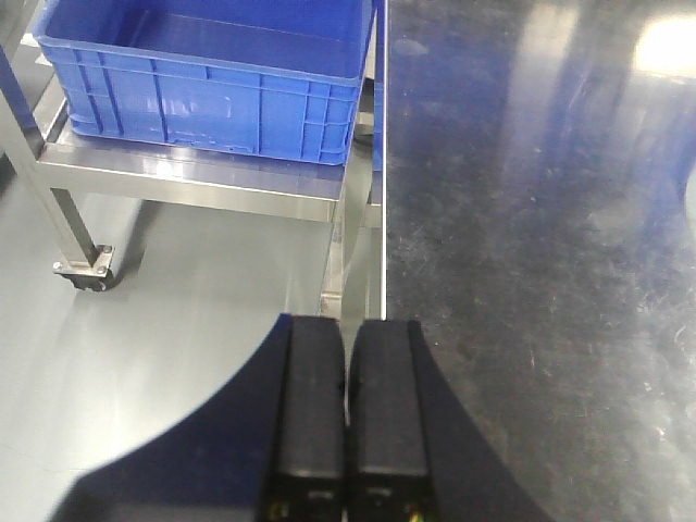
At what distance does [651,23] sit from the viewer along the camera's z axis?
0.421 metres

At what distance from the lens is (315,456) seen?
0.266 feet

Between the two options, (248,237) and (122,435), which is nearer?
(122,435)

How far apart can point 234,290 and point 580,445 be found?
100.5 cm

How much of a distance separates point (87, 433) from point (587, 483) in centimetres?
96.8

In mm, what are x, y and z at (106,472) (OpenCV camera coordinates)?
(-28, 29, 66)

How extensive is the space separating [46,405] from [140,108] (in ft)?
1.943

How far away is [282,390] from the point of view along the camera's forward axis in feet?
0.302

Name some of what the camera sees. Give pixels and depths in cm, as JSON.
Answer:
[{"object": "blue bin", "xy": [207, 75], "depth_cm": 70.3}]

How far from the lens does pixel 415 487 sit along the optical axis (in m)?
0.077

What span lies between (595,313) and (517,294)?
3.7cm

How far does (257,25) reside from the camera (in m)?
1.024

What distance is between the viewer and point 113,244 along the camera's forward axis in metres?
1.197

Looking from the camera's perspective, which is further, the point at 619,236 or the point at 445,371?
the point at 619,236

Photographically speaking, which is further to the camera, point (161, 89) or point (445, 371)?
point (161, 89)

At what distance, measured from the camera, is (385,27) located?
38.5cm

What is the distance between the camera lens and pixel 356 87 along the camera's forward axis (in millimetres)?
704

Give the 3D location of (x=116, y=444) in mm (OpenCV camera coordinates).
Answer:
(-392, 366, 965)
